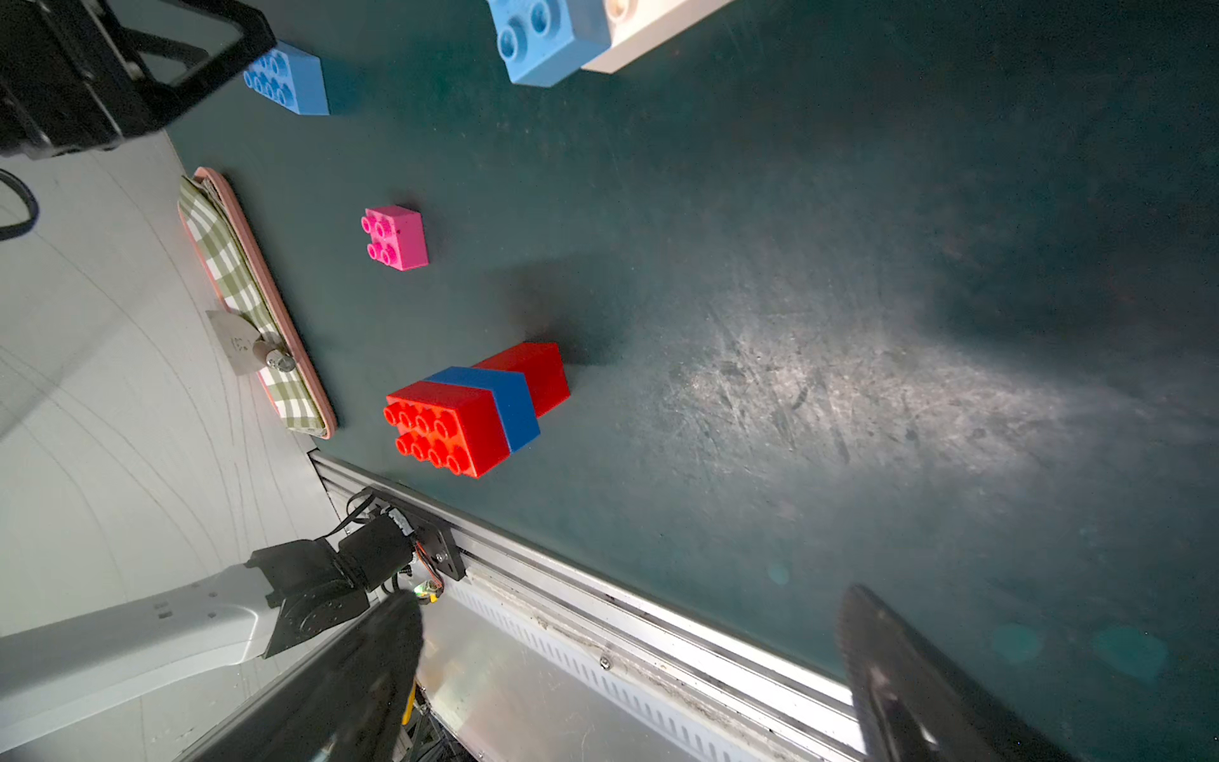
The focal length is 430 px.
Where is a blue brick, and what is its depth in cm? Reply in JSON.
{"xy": [552, 35], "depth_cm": 13.1}
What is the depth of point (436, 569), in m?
0.479
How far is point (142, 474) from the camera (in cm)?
56.0
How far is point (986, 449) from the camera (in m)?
0.139
